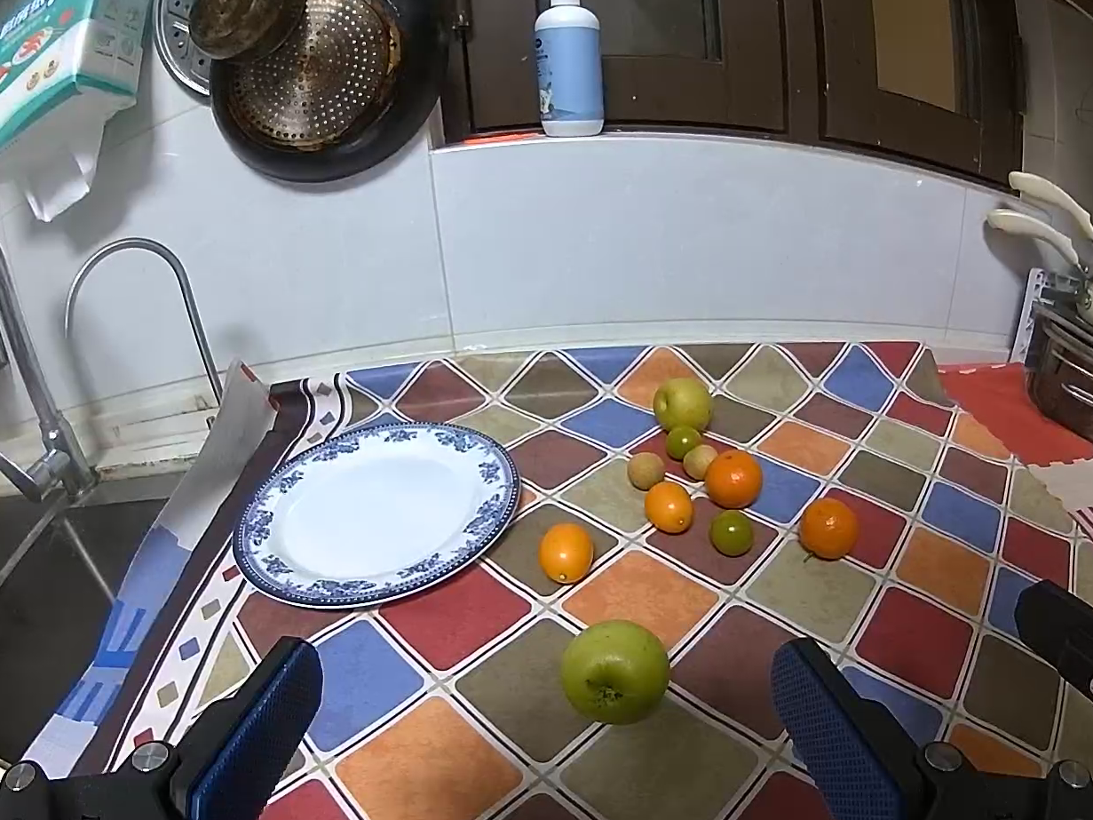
The estimated width of the green apple near [615, 672] is 4.9 cm.
In this image, the depth of the blue-rimmed white plate near [376, 513] is roughly 39.2 cm.
The segment joining the green apple near [615, 672] and the soap bottle near [568, 56] has a length of 48.6 cm.
